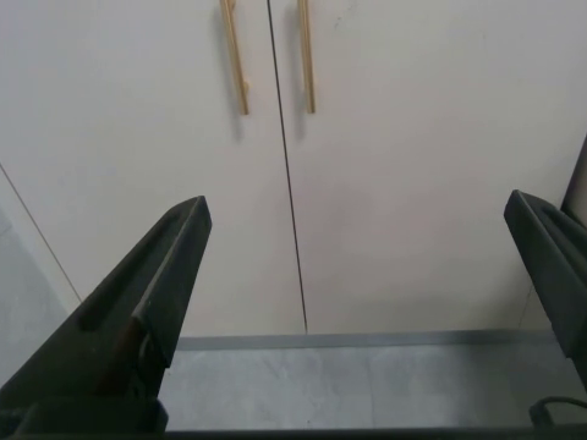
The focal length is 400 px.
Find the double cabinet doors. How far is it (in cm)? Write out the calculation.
Location: (431, 159)
Opposite edges: (3, 168), (571, 168)
Span in pixels = 571 - 3 = 568 px
Actual span: about 78.4 cm
Depth = focal length * actual span / span in pixels = 400 * 78.4 / 568 = 55.2 cm
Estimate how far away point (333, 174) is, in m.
0.552
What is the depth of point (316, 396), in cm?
76.6
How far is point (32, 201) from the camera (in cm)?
56.9
